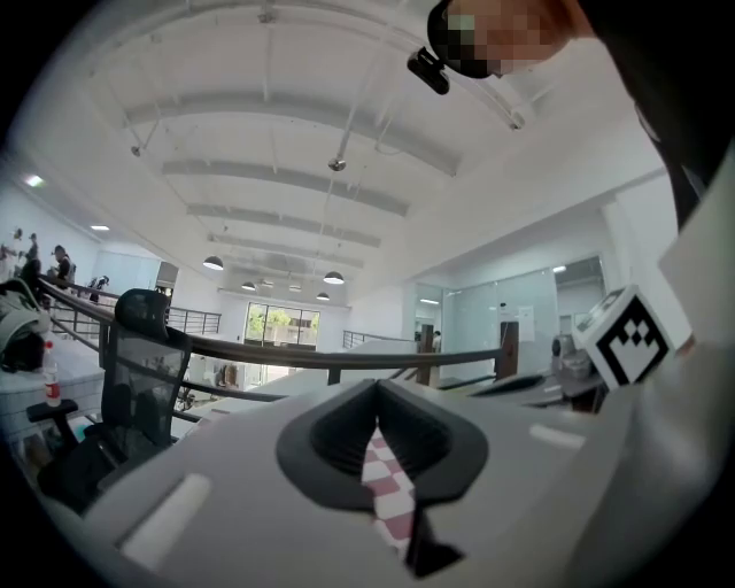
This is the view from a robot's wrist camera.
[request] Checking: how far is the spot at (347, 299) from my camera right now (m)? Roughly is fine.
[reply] 6.5m.
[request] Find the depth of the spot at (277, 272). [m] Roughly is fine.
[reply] 5.8m.
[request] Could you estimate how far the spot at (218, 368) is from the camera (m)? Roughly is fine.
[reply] 4.9m.
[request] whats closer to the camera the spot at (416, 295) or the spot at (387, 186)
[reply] The spot at (387, 186).
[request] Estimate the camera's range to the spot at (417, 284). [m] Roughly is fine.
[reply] 4.1m.
